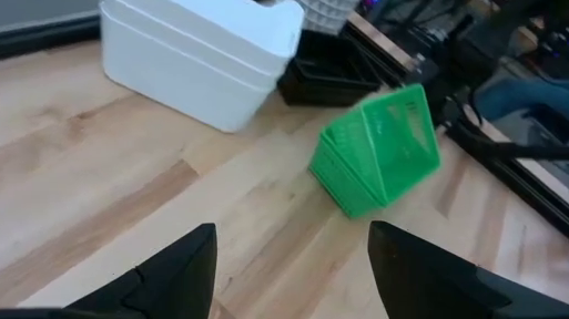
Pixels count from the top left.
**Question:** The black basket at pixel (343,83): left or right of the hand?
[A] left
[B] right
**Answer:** [B] right

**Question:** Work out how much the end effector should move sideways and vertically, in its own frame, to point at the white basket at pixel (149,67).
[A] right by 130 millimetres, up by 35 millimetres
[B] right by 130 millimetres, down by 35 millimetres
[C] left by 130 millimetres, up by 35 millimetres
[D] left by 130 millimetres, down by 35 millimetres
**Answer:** [C] left by 130 millimetres, up by 35 millimetres

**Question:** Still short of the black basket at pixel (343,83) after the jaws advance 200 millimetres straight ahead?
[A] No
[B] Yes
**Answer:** [B] Yes

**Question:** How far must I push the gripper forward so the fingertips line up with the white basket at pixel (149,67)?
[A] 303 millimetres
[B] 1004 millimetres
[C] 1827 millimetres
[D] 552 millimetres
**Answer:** [A] 303 millimetres

